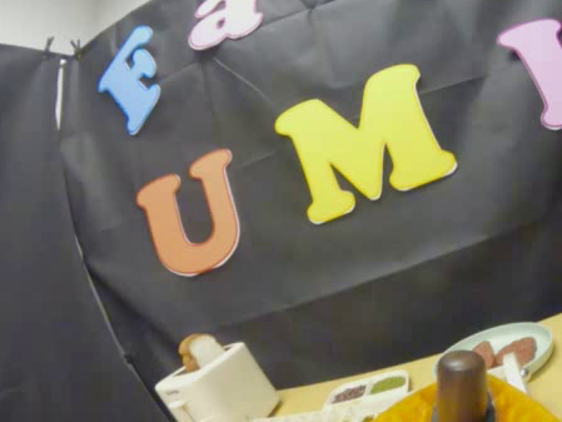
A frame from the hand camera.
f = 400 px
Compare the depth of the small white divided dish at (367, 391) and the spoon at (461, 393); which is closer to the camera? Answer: The spoon
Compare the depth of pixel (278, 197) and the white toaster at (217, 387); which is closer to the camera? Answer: The white toaster at (217, 387)
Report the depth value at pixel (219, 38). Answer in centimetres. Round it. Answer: Approximately 99 centimetres
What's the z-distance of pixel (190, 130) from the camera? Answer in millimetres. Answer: Approximately 1012 millimetres
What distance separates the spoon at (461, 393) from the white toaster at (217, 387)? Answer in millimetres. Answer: Approximately 592 millimetres
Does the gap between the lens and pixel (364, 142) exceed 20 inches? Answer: Yes
